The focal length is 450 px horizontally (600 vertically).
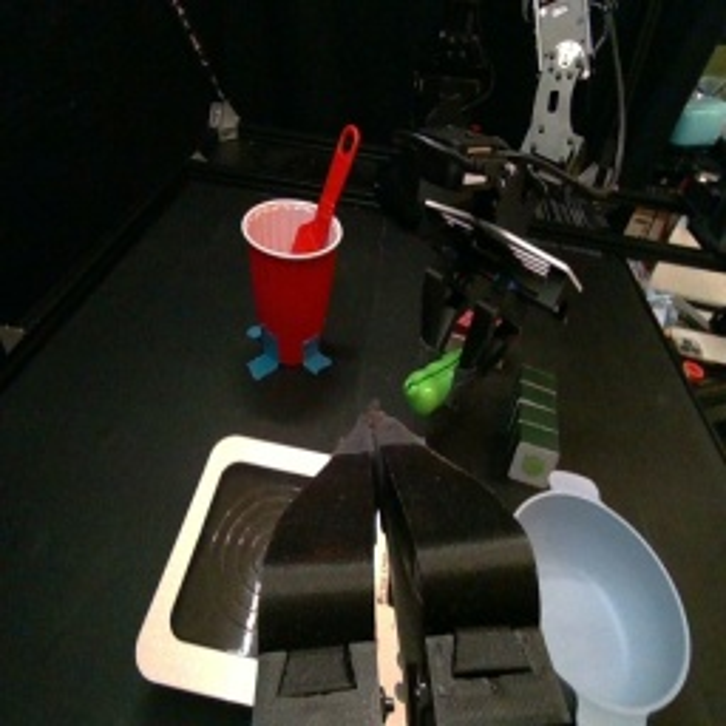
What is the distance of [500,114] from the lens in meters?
0.960

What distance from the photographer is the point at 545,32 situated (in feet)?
1.517

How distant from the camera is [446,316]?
15.47 inches

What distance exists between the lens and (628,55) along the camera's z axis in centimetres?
86.8

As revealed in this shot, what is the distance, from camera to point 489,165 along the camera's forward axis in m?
0.352

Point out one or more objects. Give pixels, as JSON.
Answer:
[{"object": "red cup", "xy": [287, 270]}]

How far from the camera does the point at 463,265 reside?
385mm
